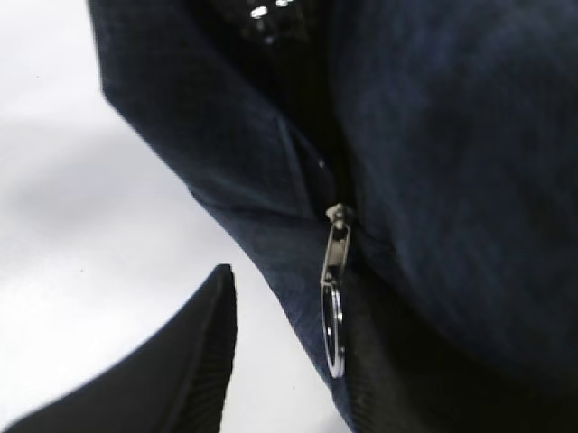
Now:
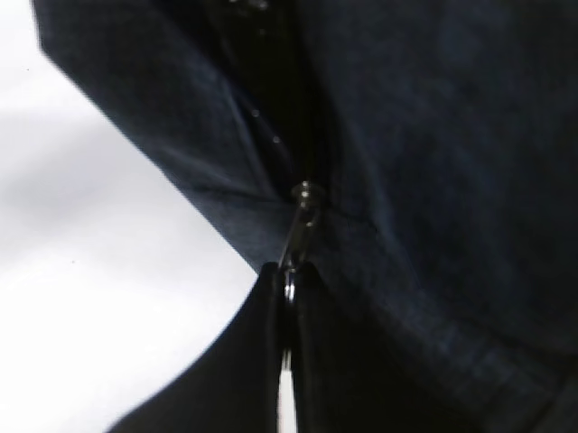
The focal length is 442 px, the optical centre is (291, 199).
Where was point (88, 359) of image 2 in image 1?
[111, 363]
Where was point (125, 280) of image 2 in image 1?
[146, 288]
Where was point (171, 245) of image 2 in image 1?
[190, 255]
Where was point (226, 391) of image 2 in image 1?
on the gripper
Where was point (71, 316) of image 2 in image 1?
[94, 321]
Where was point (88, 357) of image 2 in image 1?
[112, 361]
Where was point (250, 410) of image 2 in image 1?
on the gripper
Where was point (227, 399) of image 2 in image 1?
on the gripper
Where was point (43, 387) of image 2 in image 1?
[68, 389]
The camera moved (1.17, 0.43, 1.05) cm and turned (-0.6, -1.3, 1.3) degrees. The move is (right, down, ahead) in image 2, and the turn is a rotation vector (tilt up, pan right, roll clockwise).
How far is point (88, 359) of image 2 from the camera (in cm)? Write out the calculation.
Same point in image 1: (111, 363)
Lens distortion: small
Without the rotation = (111, 363) rotated by (0.6, 1.3, -1.3) degrees = (127, 360)
Parallax in x = 127 - 88 = 39 px
Pixels from centre = 127 - 291 = -164 px
Depth = (focal length * move right - pixels from centre * move ahead) / parallax = (442 * 1.17 - (-164) * 1.05) / 39 = (517.14 - (-172.2)) / 39 = 689.34 / 39 = 17.7 cm
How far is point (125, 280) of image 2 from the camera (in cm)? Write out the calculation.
Same point in image 1: (146, 288)
Lens distortion: small
Without the rotation = (146, 288) rotated by (0.6, 1.3, -1.3) degrees = (159, 286)
Parallax in x = 159 - 125 = 34 px
Pixels from centre = 159 - 291 = -132 px
Depth = (focal length * move right - pixels from centre * move ahead) / parallax = (442 * 1.17 - (-132) * 1.05) / 34 = (517.14 - (-138.6)) / 34 = 655.74 / 34 = 19.3 cm
